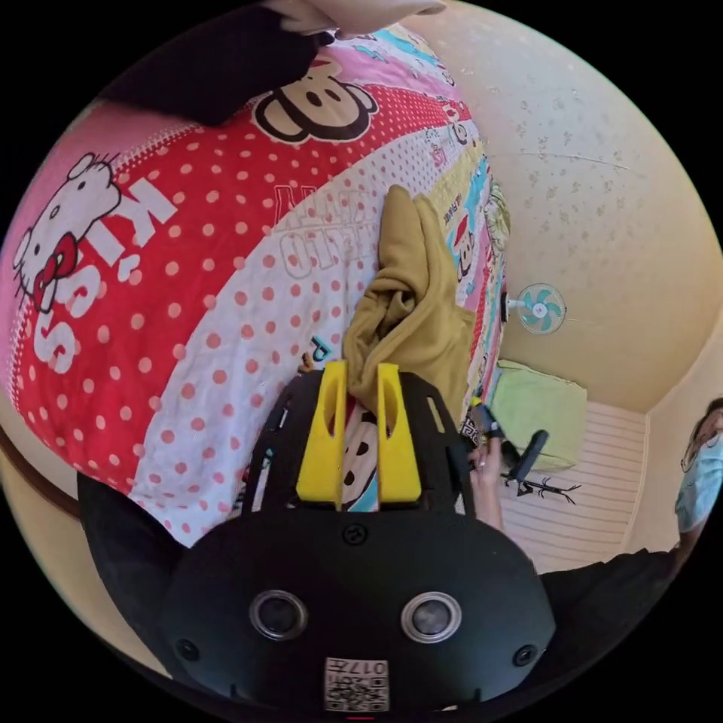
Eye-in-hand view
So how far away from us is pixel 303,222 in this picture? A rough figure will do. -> 13 centimeters
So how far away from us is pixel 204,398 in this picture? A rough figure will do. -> 10 centimeters
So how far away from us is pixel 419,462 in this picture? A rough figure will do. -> 7 centimeters
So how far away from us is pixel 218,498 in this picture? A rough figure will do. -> 11 centimeters
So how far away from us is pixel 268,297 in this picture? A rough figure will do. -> 12 centimeters
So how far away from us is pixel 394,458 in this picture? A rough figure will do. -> 7 centimeters
